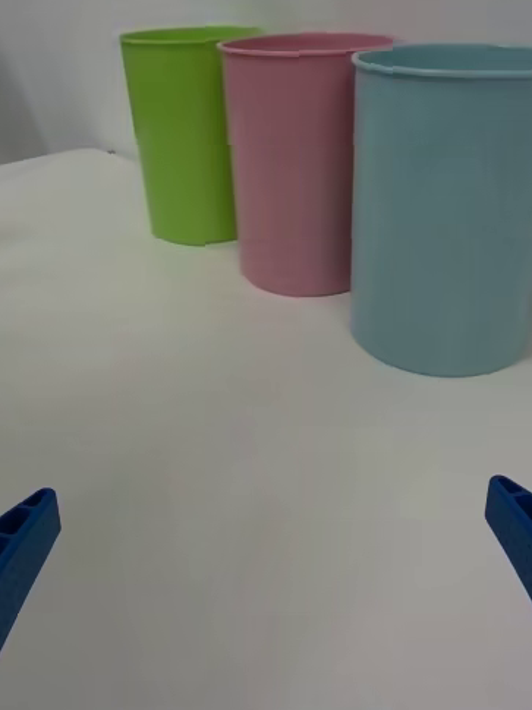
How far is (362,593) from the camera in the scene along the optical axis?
0.302 m

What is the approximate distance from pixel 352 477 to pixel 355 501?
20 millimetres

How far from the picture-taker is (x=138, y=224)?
2.498ft

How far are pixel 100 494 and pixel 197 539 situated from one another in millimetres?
74

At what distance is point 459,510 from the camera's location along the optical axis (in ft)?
1.132

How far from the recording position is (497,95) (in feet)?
1.093

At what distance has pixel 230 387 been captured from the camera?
454 mm

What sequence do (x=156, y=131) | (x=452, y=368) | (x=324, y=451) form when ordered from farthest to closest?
(x=156, y=131) > (x=452, y=368) > (x=324, y=451)

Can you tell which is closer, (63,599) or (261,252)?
(63,599)

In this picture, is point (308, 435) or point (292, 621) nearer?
point (292, 621)

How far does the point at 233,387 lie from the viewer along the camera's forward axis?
0.454 m

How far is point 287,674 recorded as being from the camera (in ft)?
0.883

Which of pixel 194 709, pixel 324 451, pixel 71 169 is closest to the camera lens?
pixel 194 709

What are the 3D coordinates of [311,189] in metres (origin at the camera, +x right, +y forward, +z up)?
(0.041, 0.510, 0.148)

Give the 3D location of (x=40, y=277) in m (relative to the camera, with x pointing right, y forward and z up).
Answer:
(-0.249, 0.635, 0.086)

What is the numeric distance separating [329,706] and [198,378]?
0.263 metres

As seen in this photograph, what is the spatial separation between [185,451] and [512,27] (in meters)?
0.424

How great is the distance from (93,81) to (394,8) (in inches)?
26.30

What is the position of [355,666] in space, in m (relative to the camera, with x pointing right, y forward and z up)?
(0.042, 0.270, -0.145)

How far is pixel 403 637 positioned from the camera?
0.922 feet

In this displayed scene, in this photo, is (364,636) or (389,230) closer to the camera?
(364,636)

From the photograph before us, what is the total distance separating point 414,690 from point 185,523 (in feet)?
0.493

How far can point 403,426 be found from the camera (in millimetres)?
409
